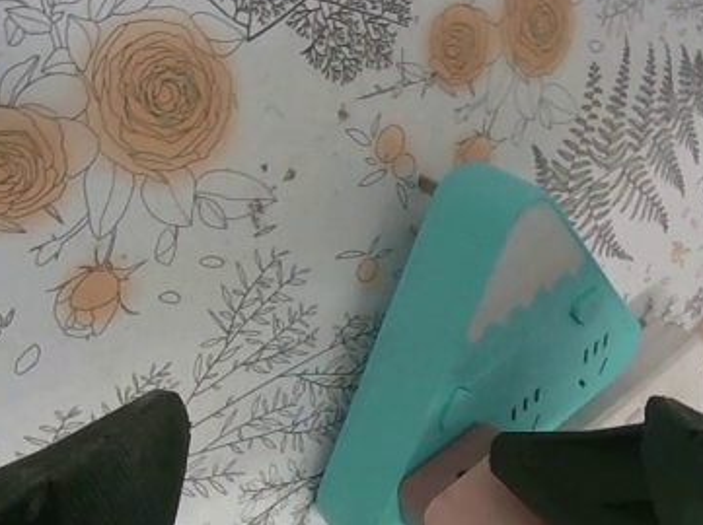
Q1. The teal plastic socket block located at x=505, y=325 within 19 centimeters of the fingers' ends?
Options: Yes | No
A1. Yes

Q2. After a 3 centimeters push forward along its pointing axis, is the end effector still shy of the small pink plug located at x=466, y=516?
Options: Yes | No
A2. No

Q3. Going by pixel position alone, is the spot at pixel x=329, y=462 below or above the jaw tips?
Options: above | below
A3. below

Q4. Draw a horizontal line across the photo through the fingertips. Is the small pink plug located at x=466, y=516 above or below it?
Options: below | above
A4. below

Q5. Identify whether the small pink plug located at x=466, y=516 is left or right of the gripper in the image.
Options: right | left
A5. right

